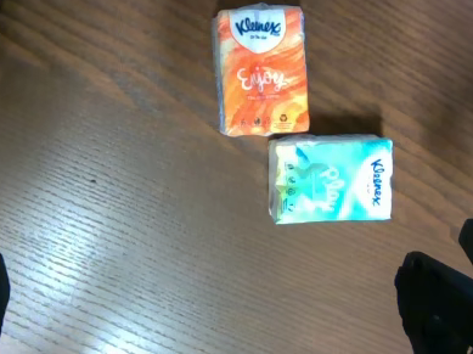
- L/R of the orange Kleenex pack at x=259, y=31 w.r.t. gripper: right
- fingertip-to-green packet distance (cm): 16.3
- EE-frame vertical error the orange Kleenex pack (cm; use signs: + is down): -2.6
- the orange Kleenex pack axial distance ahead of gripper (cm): 16.2
